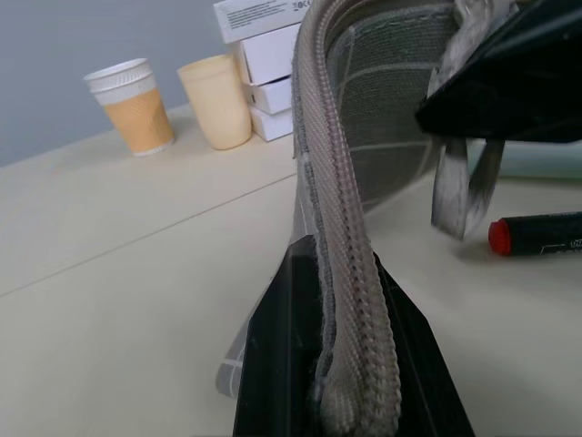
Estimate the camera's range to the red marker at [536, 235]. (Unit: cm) approx. 16.3 centimetres
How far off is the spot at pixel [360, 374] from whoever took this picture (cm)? approx. 5.4 centimetres
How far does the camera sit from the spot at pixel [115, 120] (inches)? approx. 15.9 inches
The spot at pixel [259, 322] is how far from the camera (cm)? approx. 6.5 centimetres
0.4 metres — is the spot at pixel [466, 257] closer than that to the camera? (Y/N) Y
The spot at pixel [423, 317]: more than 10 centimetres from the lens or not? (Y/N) N
